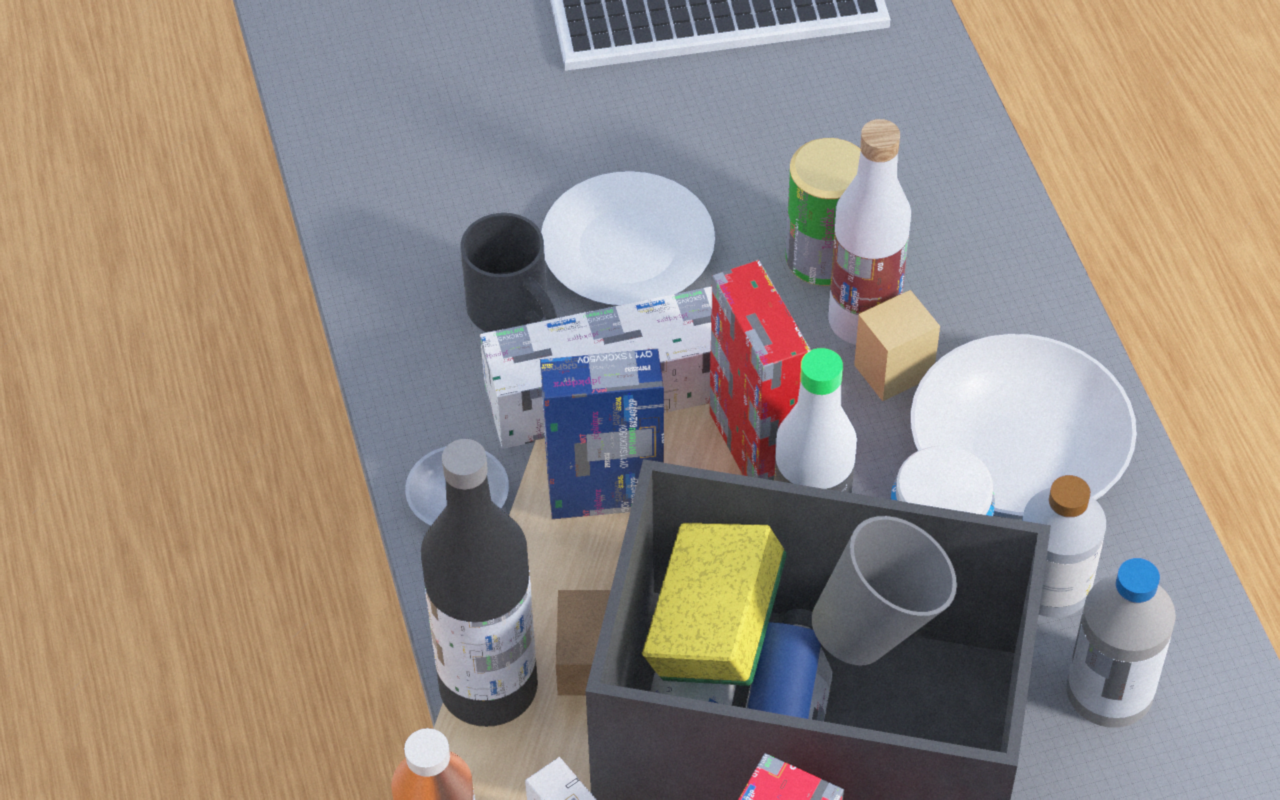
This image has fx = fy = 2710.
the plate at (627, 237) physical width ... 0.15 m
sensor-to-bottle at (869, 233) distance ... 2.16 m
